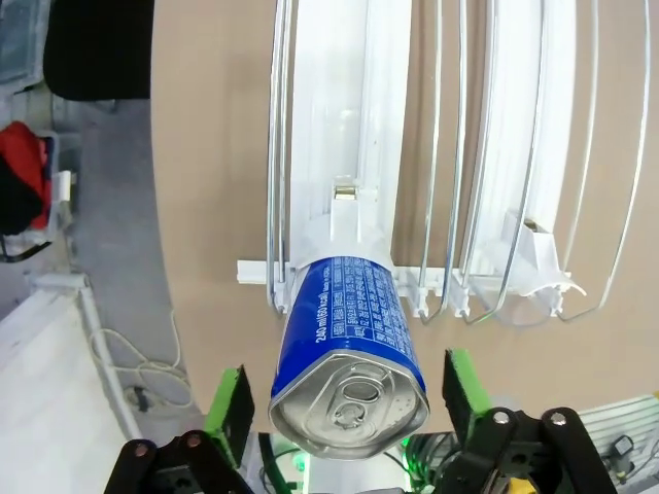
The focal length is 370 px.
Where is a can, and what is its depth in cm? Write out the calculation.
Location: (348, 388)
Opposite edges: (275, 378), (409, 339)
Apparent size = sqrt((409 - 275)^2 + (378 - 339)^2) = 140 px
True size ≈ 4.6 cm
Depth = focal length * true size / apparent size = 370 * 4.6 / 140 = 12.2 cm
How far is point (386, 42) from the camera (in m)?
0.186
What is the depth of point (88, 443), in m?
1.257
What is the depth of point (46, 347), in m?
1.059
